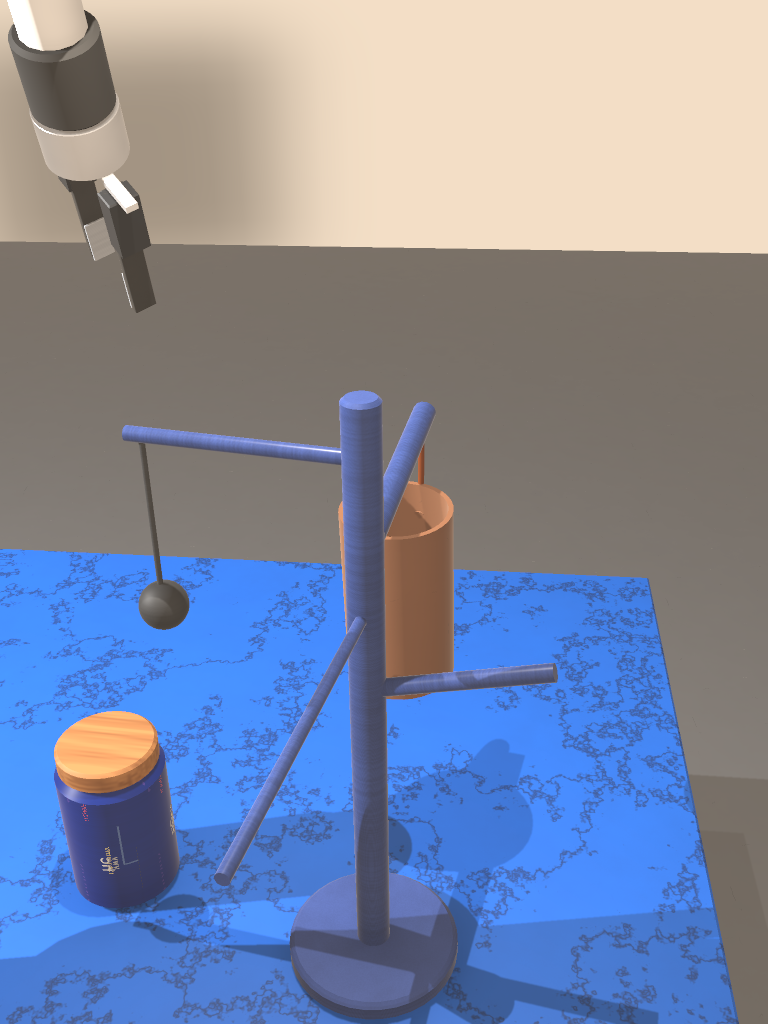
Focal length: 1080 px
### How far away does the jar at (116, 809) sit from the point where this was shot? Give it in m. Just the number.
0.646

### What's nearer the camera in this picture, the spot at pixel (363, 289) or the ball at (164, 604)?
ball at (164, 604)

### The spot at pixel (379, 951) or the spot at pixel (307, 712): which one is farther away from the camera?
spot at pixel (379, 951)

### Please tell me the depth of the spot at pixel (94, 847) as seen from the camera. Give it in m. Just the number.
0.660

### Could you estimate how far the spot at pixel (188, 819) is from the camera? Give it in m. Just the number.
0.760

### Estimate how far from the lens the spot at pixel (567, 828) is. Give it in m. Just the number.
0.748

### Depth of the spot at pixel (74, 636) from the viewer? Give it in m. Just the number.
0.958

